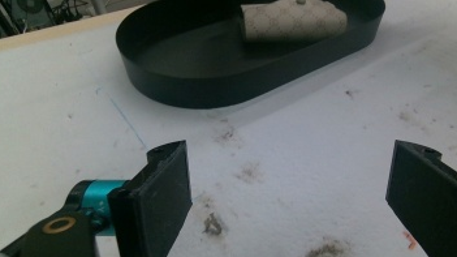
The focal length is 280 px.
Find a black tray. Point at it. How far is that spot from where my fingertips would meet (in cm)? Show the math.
Where the fingertips would meet: pixel (288, 174), depth ≈ 11.4 cm
Black tray: pixel (194, 67), depth ≈ 27.0 cm
Ahead = object depth - fingertip depth = 27.0 - 11.4 = 15.6 cm
Right of the fingertips ≈ -7.6 cm
Down from the fingertips ≈ -9.2 cm
Total distance = sqrt(ahead^2 + right^2 + down^2) = sqrt(15.6^2 + (-7.6)^2 + (-9.2)^2) = 19.6 cm
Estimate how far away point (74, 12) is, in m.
1.563
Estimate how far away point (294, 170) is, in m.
0.198
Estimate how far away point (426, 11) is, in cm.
39.1
